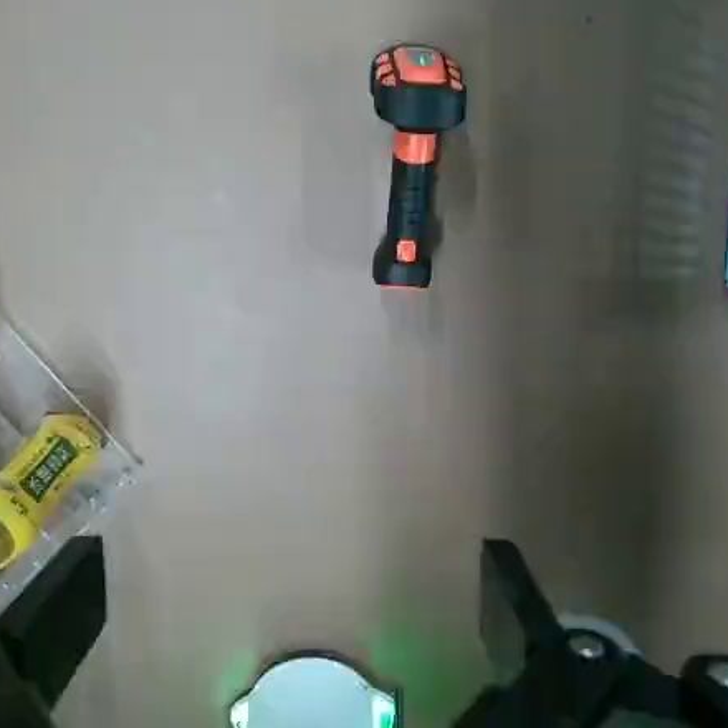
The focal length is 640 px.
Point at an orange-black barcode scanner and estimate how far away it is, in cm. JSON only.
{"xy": [417, 83], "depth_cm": 46.9}
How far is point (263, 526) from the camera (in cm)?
67.4
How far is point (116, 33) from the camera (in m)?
0.54
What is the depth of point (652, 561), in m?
0.68
